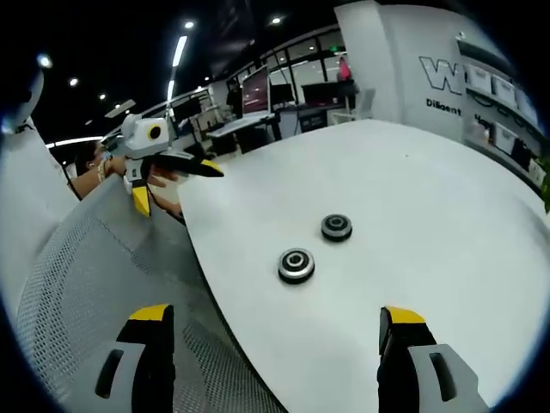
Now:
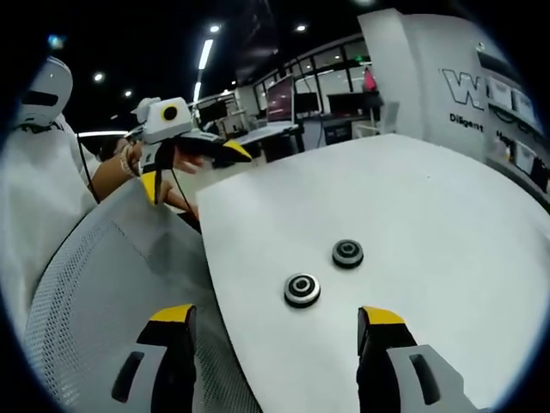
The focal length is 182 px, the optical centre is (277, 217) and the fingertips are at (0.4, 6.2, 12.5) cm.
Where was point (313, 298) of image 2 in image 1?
[307, 273]
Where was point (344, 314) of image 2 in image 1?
[339, 289]
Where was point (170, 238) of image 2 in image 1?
[154, 231]
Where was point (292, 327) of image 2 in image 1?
[288, 304]
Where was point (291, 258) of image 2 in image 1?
[279, 236]
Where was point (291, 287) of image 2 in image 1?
[285, 263]
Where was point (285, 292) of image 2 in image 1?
[279, 269]
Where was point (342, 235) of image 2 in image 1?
[329, 210]
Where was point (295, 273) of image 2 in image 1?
[287, 249]
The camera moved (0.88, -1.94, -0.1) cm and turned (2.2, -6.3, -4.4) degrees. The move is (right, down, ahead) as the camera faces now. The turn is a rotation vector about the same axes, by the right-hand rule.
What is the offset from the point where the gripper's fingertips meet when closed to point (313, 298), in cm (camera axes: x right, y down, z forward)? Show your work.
In image 1: (307, 273)
Lens distortion: too large to triangulate
Estimated depth: about 18.6 cm
Right of the camera: about 4.0 cm
Down from the camera: about 9.0 cm
Offset = (right, down, depth) - fingertips = (4.0, 9.0, 18.6) - (0.4, 6.2, 12.5) = (3.6, 2.8, 6.1) cm
Is that point where the fingertips would close? no
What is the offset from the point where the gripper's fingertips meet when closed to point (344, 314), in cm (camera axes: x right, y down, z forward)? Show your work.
In image 1: (339, 289)
Lens distortion: too large to triangulate
Estimated depth: about 17.4 cm
Right of the camera: about 7.5 cm
Down from the camera: about 10.8 cm
Offset = (right, down, depth) - fingertips = (7.5, 10.8, 17.4) - (0.4, 6.2, 12.5) = (7.1, 4.6, 4.9) cm
Is that point where the fingertips would close? no
